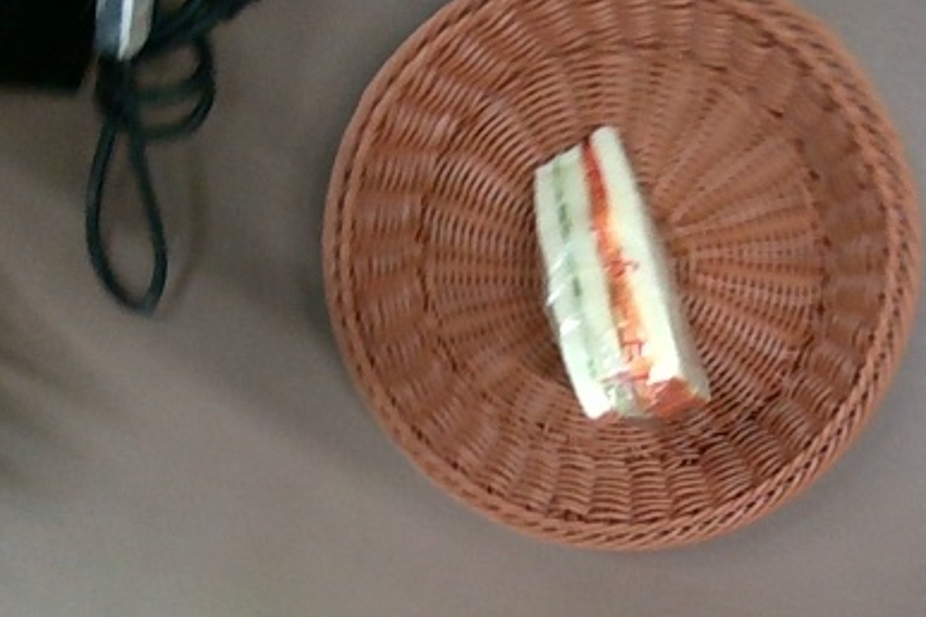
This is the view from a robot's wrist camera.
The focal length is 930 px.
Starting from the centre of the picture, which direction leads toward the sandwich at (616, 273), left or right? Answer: right
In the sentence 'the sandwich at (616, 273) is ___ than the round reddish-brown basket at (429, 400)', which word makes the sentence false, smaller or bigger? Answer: bigger
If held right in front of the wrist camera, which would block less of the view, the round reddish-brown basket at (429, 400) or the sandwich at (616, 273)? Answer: the sandwich
